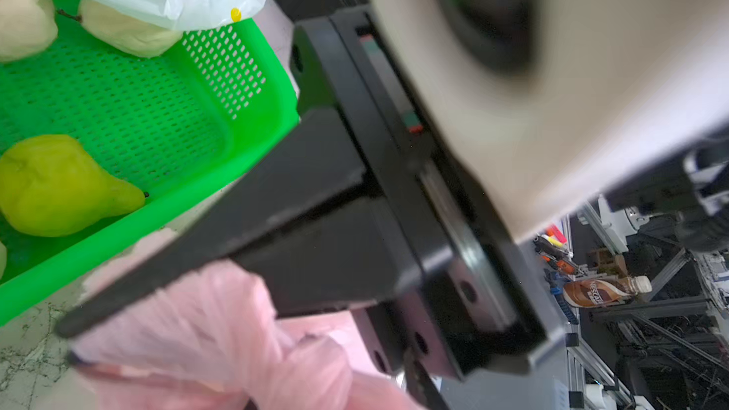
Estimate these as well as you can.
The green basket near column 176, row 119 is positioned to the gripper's left.
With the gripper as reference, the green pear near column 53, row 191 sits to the left.
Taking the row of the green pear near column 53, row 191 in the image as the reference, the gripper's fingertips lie below it.
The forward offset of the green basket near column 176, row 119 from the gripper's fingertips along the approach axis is 29.2 centimetres.
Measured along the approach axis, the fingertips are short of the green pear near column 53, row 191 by 13.8 centimetres.
